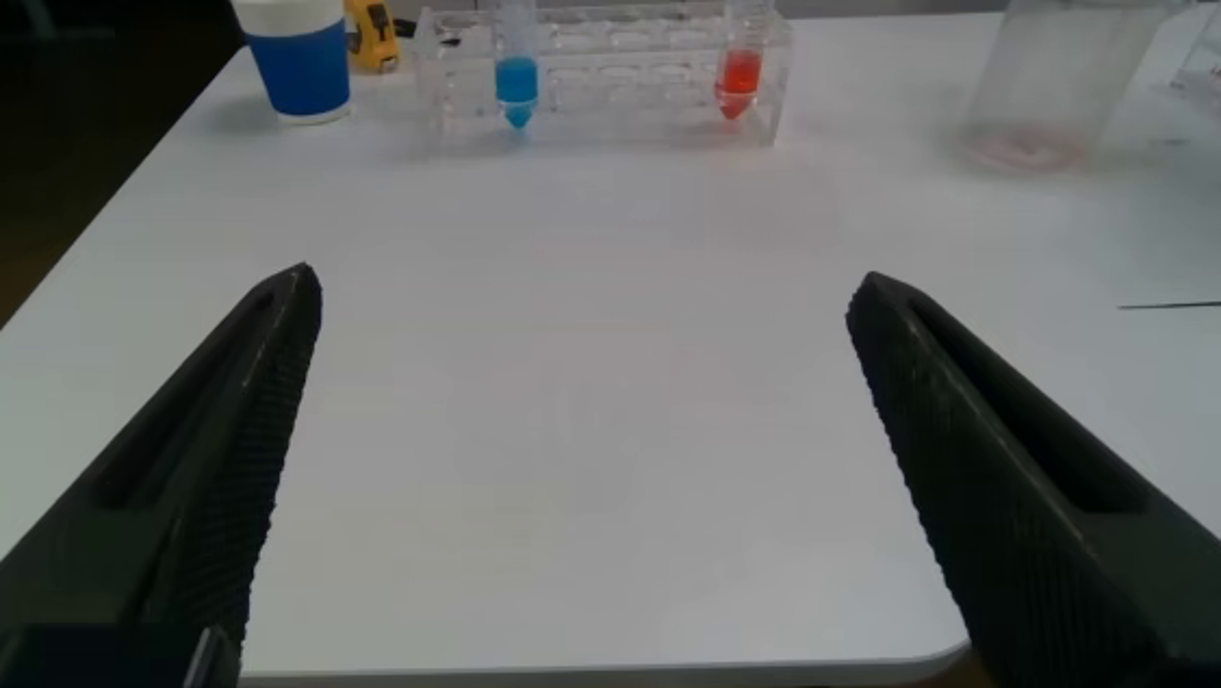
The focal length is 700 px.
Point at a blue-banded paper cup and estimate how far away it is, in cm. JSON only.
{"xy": [287, 3], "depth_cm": 45.5}
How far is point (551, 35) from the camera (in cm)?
45.6
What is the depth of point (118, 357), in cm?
33.1
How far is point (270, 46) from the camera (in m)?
0.477
